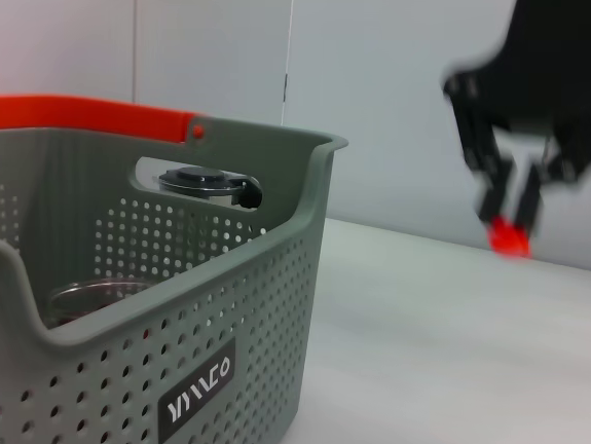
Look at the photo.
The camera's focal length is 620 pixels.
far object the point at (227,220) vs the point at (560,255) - the point at (560,255)
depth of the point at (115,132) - 474 mm
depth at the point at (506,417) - 449 mm
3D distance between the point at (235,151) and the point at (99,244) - 142 mm
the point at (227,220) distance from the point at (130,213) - 82 mm
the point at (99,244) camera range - 494 mm
